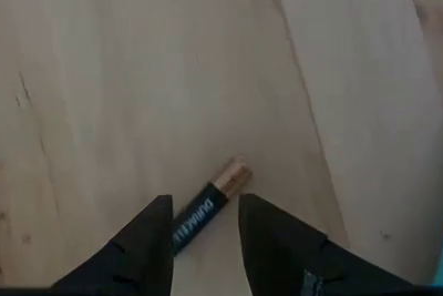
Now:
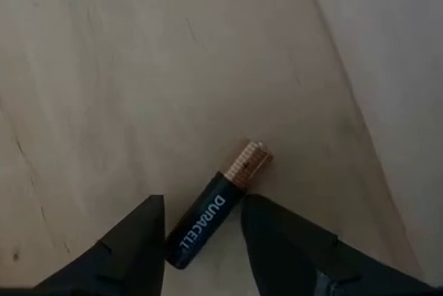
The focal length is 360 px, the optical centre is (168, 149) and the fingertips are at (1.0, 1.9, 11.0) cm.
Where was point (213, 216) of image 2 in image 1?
[202, 216]
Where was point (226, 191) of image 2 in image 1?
[215, 196]
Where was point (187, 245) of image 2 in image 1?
[179, 238]
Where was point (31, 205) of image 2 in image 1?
[47, 197]
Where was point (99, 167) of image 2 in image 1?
[108, 170]
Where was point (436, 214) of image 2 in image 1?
[373, 232]
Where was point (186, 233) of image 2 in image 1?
[179, 227]
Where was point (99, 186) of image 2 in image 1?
[107, 186]
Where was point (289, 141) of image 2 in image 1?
[266, 163]
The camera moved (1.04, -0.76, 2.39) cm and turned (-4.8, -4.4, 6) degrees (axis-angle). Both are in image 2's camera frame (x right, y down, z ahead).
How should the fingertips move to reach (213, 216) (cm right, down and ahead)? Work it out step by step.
Same point in image 1: (202, 216)
Lens distortion: small
Without the rotation = (202, 216) rotated by (4.8, 4.4, -6) degrees = (235, 180)
Disparity in y = 180 - 216 = -36 px
Pixels from centre = 180 - 149 = 31 px
Depth = (focal length × move down - pixels from centre × move ahead) / disparity = (360 × (-0.76) - 31 × 2.39) / (-36) = (-273.6 - 74.09) / (-36) = -347.69 / (-36) = 9.7 cm
Right of the camera = (x - centre x) × depth / focal length = (213 - 168) × 9.7 / 360 = 1.2 cm
Down from the camera = (y - centre y) × depth / focal length = (216 - 149) × 9.7 / 360 = 1.8 cm
From the fingertips = (right, down, depth) - fingertips = (1.2, 1.8, 9.7) - (1.0, 1.9, 11.0) = (0.2, -0.1, -1.3) cm
Would the fingertips close on that exact spot? yes
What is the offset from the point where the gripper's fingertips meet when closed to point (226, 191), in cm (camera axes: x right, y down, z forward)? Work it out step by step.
Same point in image 1: (215, 196)
Lens distortion: small
Without the rotation = (215, 196) rotated by (4.8, 4.4, -6) degrees = (246, 159)
Disparity in y = 159 - 191 = -32 px
Pixels from centre = 159 - 149 = 10 px
Depth = (focal length × move down - pixels from centre × move ahead) / disparity = (360 × (-0.76) - 10 × 2.39) / (-32) = (-273.6 - 23.9) / (-32) = -297.5 / (-32) = 9.3 cm
Right of the camera = (x - centre x) × depth / focal length = (226 - 168) × 9.3 / 360 = 1.5 cm
Down from the camera = (y - centre y) × depth / focal length = (191 - 149) × 9.3 / 360 = 1.1 cm
From the fingertips = (right, down, depth) - fingertips = (1.5, 1.1, 9.3) - (1.0, 1.9, 11.0) = (0.5, -0.8, -1.7) cm
Would the fingertips close on that exact spot? maybe
